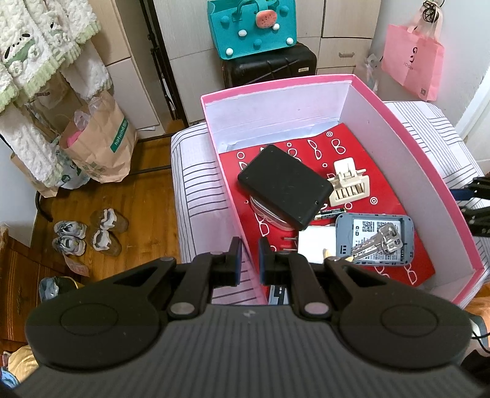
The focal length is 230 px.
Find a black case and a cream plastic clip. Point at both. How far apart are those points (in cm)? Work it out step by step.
Black case: pixel (285, 187), depth ≈ 23.2 cm
Cream plastic clip: pixel (349, 184), depth ≈ 23.4 cm
Offset in the image plane ≈ 7.4 cm
Depth offset = 23.4 − 23.2 = 0.2 cm
Straight-line distance = √(offset in the image plane² + depth offset²) = √(7.4² + 0.2²) = 7.4 cm
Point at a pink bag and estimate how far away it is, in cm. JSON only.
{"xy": [413, 64], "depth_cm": 65.9}
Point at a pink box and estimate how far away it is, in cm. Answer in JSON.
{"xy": [429, 171], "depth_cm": 18.3}
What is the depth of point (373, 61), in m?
0.957
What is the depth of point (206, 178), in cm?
29.9
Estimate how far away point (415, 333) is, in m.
0.040
